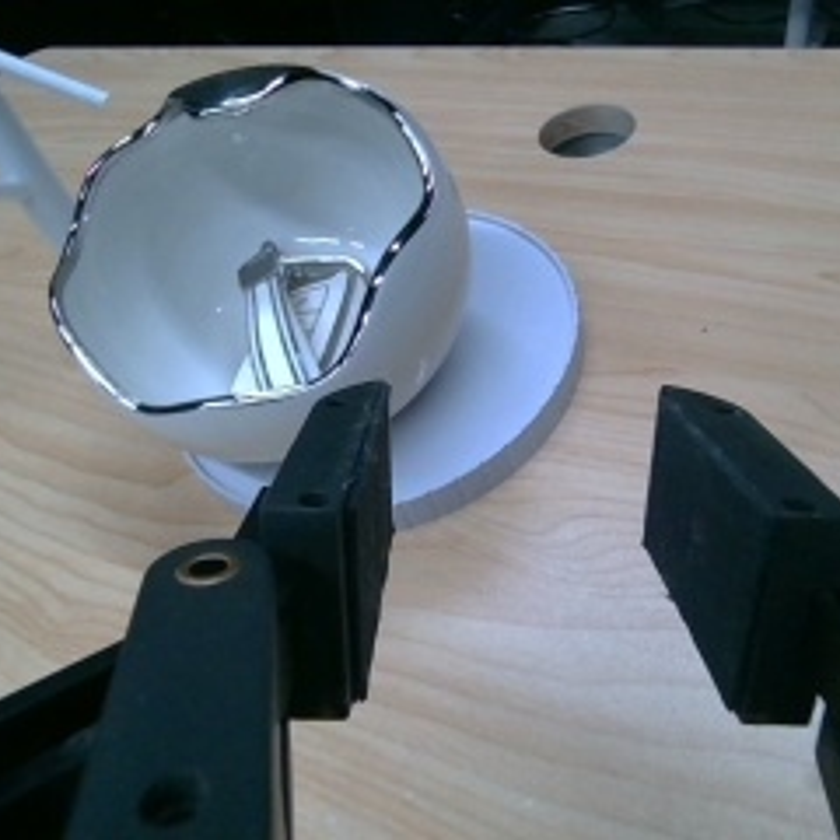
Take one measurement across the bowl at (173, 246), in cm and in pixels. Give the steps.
Actual span ≈ 12.7 cm
Edges: (75, 355), (445, 171)
Apparent span = √((445 - 75)² + (355 - 171)²) = 413 px
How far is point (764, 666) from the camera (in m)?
0.08
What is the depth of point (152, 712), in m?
0.06
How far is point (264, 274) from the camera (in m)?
0.28
